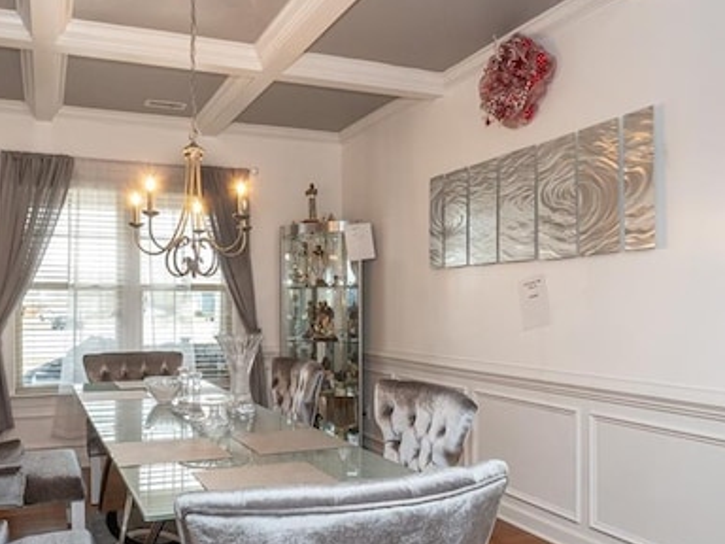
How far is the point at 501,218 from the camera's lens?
4.02m

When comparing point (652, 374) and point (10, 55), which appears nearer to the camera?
point (652, 374)

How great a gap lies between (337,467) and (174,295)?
3.56 metres

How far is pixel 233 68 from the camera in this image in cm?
399

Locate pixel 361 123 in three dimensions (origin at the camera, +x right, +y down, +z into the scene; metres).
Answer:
(-0.03, -1.22, 5.60)

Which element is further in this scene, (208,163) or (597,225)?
(208,163)

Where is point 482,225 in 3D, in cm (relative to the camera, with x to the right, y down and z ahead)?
(72, -28, 417)

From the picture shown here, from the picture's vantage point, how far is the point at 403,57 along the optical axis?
4.22 m

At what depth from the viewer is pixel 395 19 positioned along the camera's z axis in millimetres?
3689

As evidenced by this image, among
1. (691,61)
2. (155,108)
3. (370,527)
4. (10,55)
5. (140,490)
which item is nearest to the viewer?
(370,527)

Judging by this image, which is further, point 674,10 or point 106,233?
point 106,233

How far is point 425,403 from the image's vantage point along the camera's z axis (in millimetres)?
2481

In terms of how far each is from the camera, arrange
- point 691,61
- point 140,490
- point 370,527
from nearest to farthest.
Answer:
point 370,527 < point 140,490 < point 691,61

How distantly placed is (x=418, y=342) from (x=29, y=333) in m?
2.95

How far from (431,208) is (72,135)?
2816mm

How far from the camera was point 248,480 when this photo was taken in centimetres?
185

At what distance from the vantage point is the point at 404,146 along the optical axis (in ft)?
16.7

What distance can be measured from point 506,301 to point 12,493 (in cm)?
282

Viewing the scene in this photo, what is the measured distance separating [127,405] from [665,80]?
2903mm

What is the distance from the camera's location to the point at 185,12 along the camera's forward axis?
345 centimetres

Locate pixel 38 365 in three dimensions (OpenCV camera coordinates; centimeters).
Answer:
(-249, 72, 480)

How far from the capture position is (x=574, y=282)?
3532mm

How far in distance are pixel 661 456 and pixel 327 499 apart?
7.91 feet
